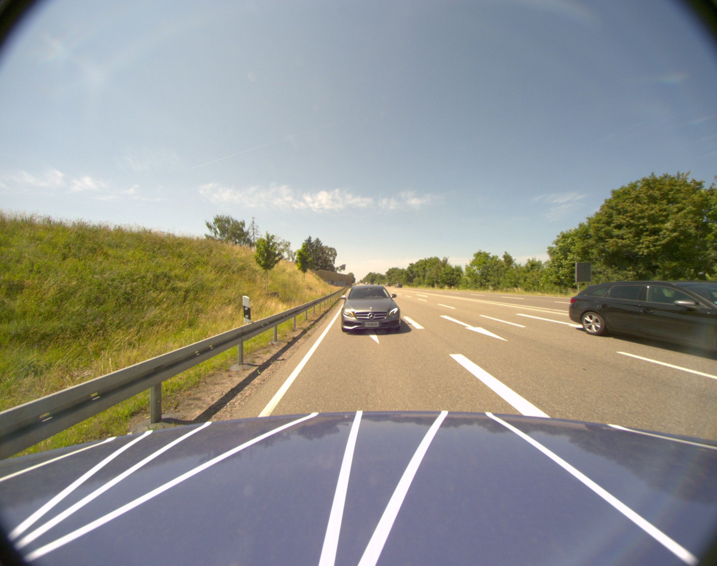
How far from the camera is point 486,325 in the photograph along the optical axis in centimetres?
937

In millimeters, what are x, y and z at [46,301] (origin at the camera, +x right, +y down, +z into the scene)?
(-12066, 625, 9701)

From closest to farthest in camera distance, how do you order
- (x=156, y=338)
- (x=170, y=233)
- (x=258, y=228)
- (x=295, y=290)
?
(x=156, y=338) < (x=170, y=233) < (x=295, y=290) < (x=258, y=228)

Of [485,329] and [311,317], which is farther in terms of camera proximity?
[311,317]

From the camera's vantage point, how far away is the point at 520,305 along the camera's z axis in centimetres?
1593

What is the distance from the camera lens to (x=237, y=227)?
56941 mm

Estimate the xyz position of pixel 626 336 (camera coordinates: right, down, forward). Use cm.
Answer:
(615, 117, 580)

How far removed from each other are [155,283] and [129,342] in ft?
16.5

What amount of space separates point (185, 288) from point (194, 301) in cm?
90

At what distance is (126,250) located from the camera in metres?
14.8

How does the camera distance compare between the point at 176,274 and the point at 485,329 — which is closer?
the point at 485,329

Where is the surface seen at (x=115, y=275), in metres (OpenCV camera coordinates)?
(-12.13, -0.53, 12.49)

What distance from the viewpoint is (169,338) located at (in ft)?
36.2

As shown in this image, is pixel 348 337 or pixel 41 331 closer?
pixel 348 337

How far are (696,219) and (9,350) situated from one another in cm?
3444

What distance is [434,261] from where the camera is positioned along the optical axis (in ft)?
233

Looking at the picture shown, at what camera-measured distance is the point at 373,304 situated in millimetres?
8506

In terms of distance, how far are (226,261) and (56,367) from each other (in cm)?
1310

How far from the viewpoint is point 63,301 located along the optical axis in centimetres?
1041

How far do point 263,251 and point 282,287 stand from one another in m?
4.97

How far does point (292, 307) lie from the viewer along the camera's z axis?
17520mm

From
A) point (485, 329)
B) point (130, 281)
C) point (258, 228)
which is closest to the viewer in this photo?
point (485, 329)

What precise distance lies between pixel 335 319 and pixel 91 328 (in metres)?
9.40
